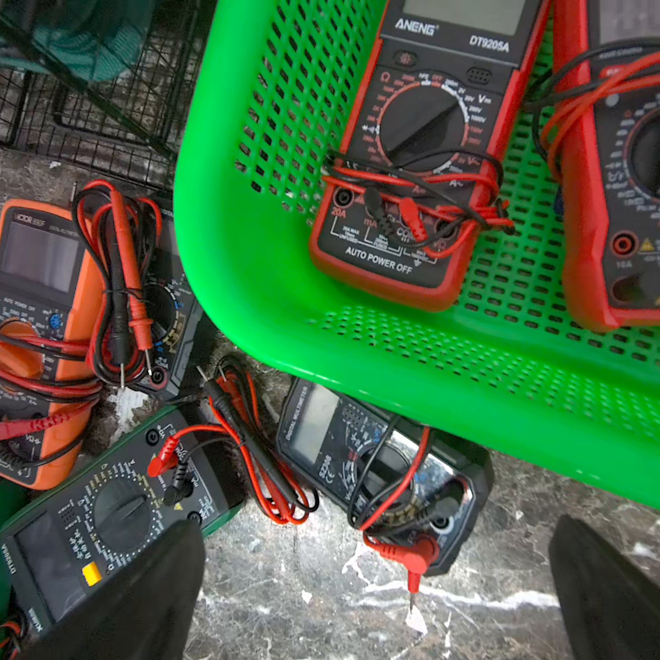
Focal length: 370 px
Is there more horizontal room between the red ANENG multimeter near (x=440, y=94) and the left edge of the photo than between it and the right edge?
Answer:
yes
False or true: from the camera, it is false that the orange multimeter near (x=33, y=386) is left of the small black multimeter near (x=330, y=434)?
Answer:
false
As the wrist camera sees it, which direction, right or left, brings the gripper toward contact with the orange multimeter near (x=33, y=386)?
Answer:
left
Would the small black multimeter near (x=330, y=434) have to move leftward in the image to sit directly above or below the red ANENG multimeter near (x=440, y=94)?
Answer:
no
